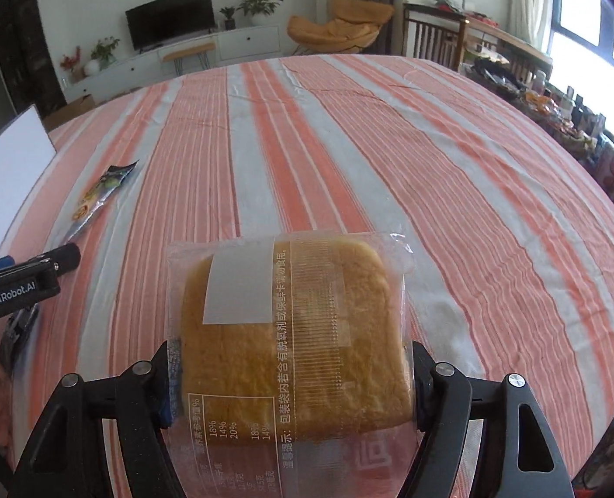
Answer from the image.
From the viewpoint of this photo, the surface at column 100, row 91 is 178.4 centimeters away.
The camera sees the orange-and-white striped tablecloth seen at column 445, row 182 at a depth of 19.3 centimeters.
The distance from the camera to the surface at column 355, row 73 comes out to 37.3 centimeters.
Going straight from the surface at column 289, row 111 to the long yellow candy packet seen at column 97, row 197 covers 21.3 centimeters.
From the camera's viewpoint, the closer of the surface at column 89, row 80 and the long yellow candy packet seen at column 97, row 197 is the long yellow candy packet seen at column 97, row 197.
From the orange-and-white striped tablecloth seen at column 445, row 182 to the surface at column 100, row 91 it is 311.7 centimeters.
The extra depth of the surface at column 383, row 61 over the surface at column 289, row 111 is 18.1 centimeters.
In this image, the depth of the surface at column 411, row 453 is roughly 8.5 centimeters.
